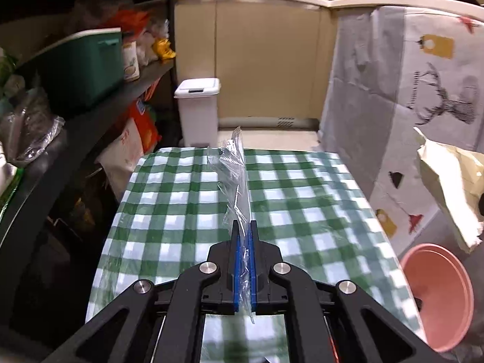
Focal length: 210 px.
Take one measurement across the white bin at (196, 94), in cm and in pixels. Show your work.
Real size ~ 16.7 cm
Edges: (179, 112), (217, 112)
Size in the image = 217 - 179 = 38 px
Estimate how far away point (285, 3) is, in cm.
80.0
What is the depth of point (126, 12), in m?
0.439
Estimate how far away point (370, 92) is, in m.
0.655
